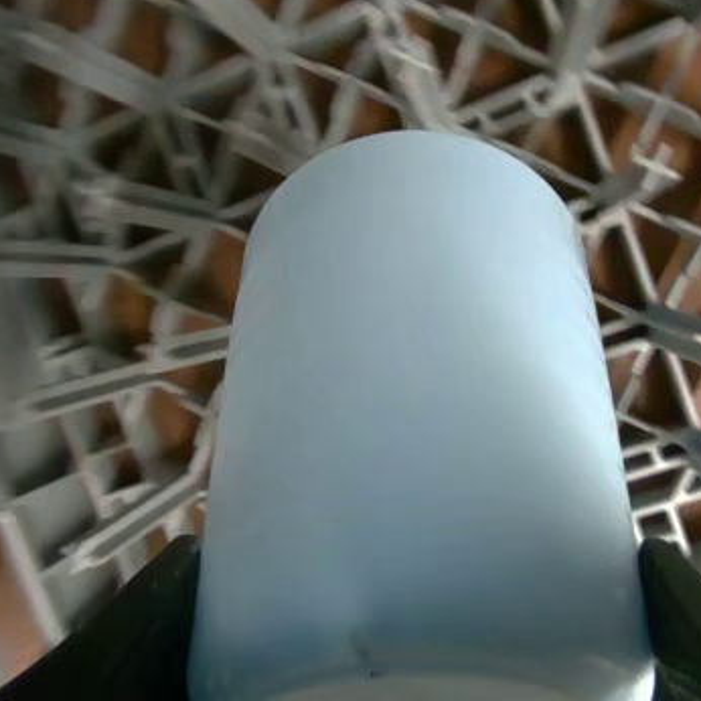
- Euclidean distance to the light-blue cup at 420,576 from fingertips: 31 mm
